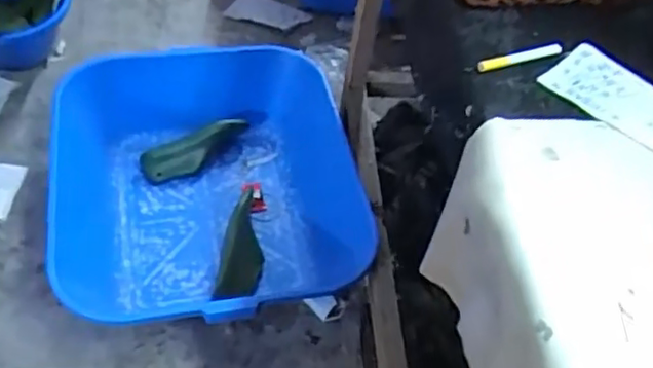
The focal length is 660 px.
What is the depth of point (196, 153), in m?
1.293
